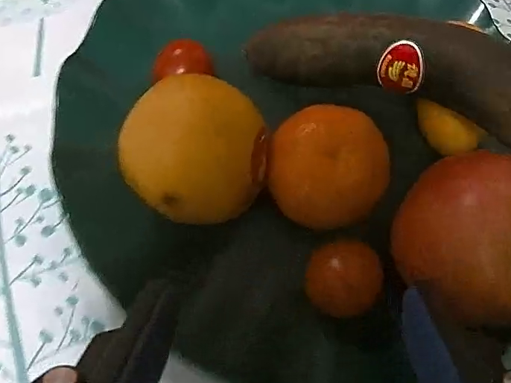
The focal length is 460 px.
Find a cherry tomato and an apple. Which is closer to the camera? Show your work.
Cherry tomato: at (181, 54), depth ~ 18.3 cm
Apple: at (479, 233), depth ~ 13.2 cm
Comparison: 13.2 < 18.3
Closer to the camera: apple
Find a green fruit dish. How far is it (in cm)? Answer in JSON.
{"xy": [251, 327], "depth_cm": 15.2}
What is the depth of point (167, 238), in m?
0.164
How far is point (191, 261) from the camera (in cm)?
16.3
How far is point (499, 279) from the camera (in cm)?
13.1
